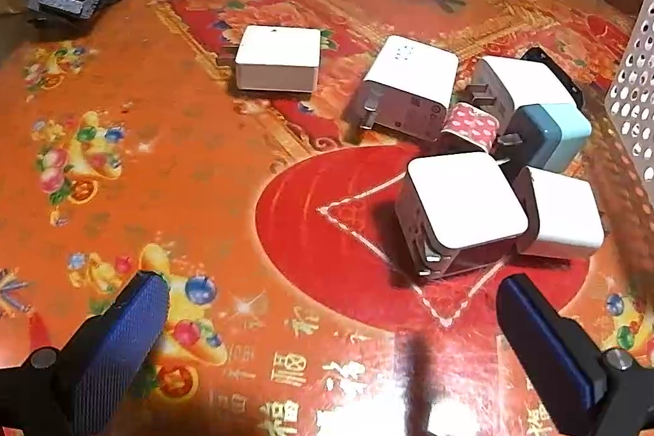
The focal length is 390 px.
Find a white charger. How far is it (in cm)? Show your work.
Position in the image: (405, 92)
Edges: (365, 77), (449, 101)
Size in the image = √((449 - 365)² + (101 - 77)²) = 87 px
Physical size ≈ 4.9 cm
Depth = focal length · physical size / size in the image = 390 · 4.9 / 87 = 22.0 cm
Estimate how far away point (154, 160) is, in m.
0.198
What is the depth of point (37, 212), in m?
0.165
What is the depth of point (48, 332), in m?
0.127
